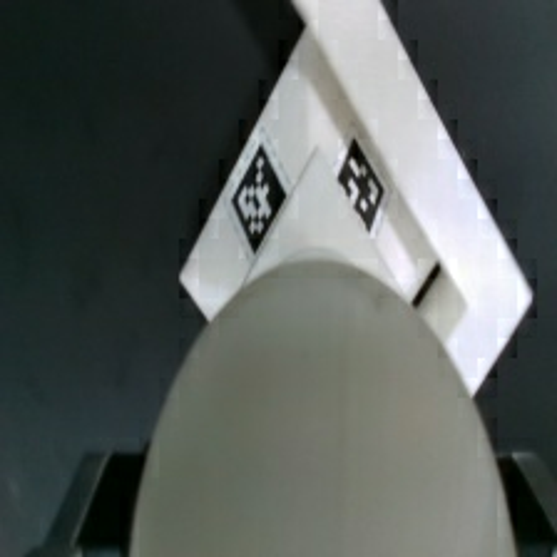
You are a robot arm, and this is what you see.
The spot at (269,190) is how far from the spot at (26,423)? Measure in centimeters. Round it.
15
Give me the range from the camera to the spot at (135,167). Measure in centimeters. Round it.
19
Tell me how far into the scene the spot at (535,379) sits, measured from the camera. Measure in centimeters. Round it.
20
